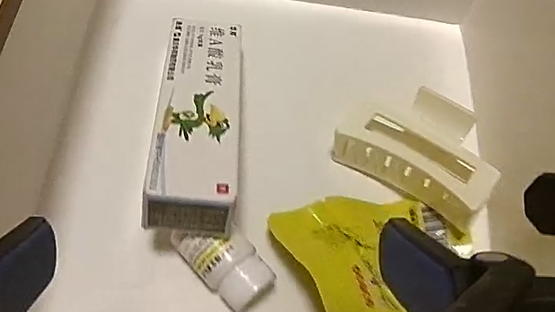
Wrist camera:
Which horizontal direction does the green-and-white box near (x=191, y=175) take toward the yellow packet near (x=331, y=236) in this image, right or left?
right

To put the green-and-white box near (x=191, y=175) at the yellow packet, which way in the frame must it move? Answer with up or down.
down

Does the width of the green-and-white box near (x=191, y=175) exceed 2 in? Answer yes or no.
no

